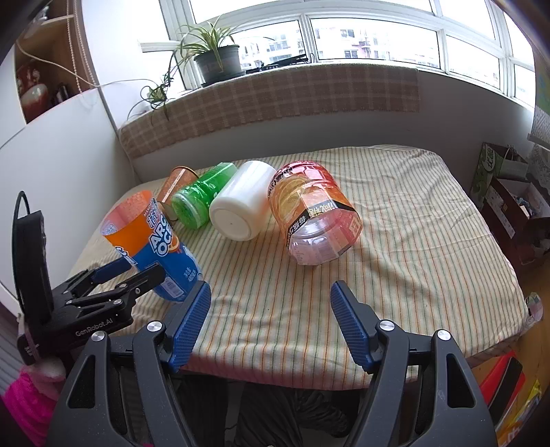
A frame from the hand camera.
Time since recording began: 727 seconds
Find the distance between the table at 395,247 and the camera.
21.8 centimetres.

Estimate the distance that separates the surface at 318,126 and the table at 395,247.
39.9 centimetres.

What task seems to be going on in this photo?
A gripper seems to be picking up or placing one of the containers on a table.

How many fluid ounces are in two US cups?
16 fluid ounces

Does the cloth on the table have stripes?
Yes, it does

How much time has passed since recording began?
727 seconds have passed since recording began.

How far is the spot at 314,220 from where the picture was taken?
18.3 centimetres.

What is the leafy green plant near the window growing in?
A dark pot

